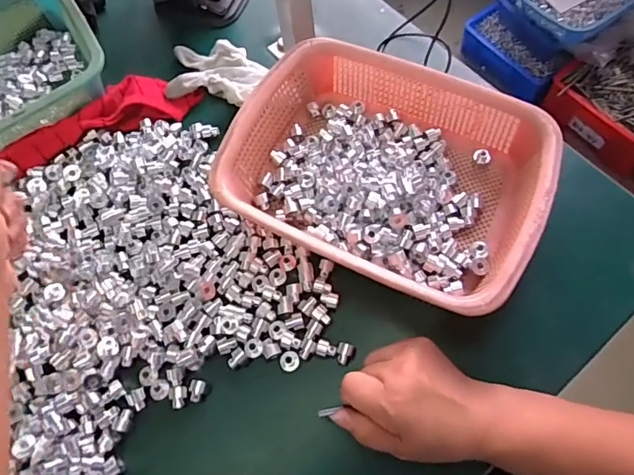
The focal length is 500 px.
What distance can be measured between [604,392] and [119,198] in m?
1.169

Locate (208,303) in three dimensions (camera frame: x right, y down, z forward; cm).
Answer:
(-10.1, 5.9, 49.0)

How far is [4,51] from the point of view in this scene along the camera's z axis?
0.621 meters

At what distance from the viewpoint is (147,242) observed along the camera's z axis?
1.712 feet

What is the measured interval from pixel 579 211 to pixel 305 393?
0.304 m

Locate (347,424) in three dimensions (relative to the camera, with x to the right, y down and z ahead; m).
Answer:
(0.025, 0.142, 0.412)

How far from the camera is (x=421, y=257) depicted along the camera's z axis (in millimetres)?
471

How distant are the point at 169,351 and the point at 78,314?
3.57 inches

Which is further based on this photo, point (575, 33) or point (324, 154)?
point (575, 33)

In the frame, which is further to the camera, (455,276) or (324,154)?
(324,154)

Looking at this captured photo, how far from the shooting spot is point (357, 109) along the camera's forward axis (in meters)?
0.549

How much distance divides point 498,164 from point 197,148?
1.074ft

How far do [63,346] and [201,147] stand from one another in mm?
234

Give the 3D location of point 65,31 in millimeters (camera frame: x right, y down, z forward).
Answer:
(-319, -263, 627)

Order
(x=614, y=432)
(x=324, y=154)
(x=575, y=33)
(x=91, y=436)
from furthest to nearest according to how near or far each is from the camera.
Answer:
(x=575, y=33) > (x=324, y=154) > (x=91, y=436) > (x=614, y=432)

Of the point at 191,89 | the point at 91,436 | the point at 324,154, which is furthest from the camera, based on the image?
the point at 191,89

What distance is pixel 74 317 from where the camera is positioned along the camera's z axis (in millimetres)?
481

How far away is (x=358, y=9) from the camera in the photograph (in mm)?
659

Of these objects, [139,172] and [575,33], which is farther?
[575,33]

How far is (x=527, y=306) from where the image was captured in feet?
1.517

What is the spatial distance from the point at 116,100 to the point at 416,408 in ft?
1.493

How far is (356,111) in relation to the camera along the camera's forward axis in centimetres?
55.0

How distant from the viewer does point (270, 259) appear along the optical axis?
0.502 m
